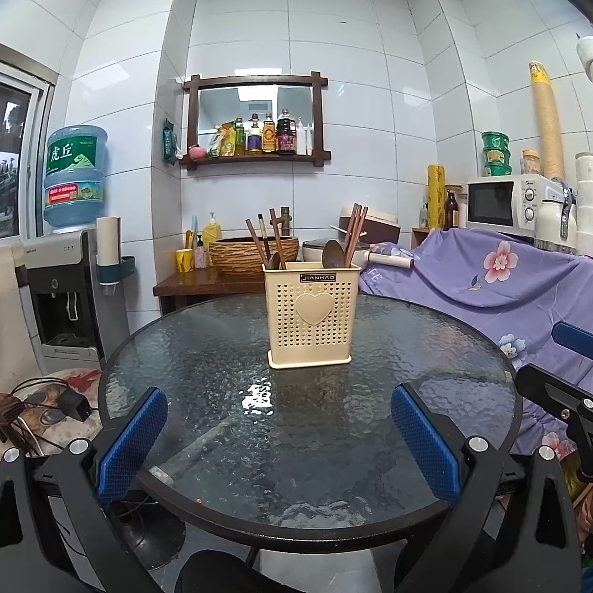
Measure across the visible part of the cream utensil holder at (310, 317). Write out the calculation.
True span ~ 13.2 cm
Opposite edges: (267, 316), (354, 311)
Span in pixels = sqrt((354 - 267)**2 + (316 - 311)**2) = 87 px
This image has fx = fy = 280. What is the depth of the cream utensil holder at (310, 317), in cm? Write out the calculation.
Distance from the camera = focal length * true span / span in pixels = 280 * 13.2 / 87 = 42.5 cm
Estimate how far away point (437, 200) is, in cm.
122.9
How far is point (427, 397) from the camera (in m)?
0.342
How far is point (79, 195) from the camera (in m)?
0.746
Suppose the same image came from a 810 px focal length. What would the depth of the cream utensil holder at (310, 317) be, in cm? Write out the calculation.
Distance from the camera = focal length * true span / span in pixels = 810 * 13.2 / 87 = 122.9 cm
